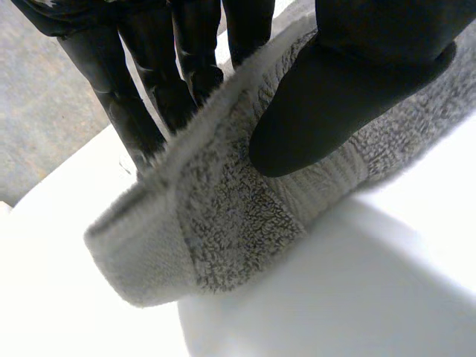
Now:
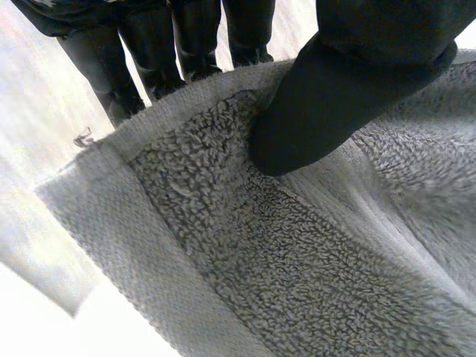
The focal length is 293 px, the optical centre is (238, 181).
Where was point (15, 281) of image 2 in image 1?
out of view
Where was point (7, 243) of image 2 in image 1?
out of view
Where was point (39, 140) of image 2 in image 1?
out of view
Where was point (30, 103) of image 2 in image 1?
out of view
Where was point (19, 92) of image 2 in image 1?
out of view
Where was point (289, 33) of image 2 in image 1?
out of view
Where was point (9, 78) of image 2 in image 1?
out of view
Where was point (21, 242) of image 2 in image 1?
out of view
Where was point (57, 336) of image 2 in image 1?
out of view
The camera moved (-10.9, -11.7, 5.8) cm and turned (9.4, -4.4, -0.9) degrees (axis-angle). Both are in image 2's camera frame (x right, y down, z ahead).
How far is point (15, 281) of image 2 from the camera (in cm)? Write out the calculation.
In image 1: out of view, so can't triangulate
Depth by eye ~ 47.9 cm
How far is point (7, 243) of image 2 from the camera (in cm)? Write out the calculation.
In image 1: out of view, so can't triangulate
Depth by eye ~ 49.5 cm
